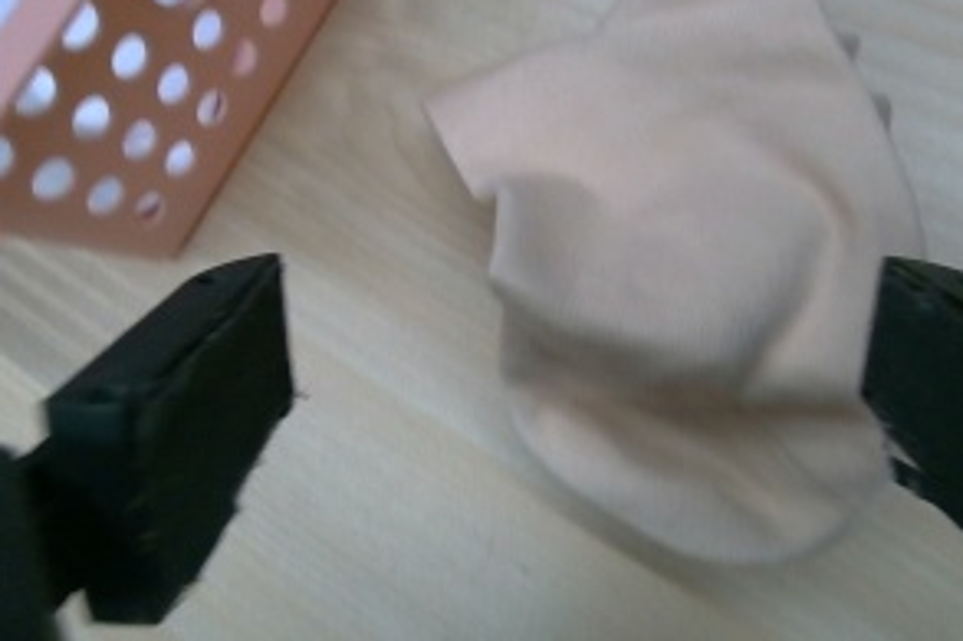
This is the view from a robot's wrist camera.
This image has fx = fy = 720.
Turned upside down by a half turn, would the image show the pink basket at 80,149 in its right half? Yes.
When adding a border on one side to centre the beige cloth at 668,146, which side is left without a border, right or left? Left.
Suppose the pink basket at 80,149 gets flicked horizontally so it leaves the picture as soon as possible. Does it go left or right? Left.
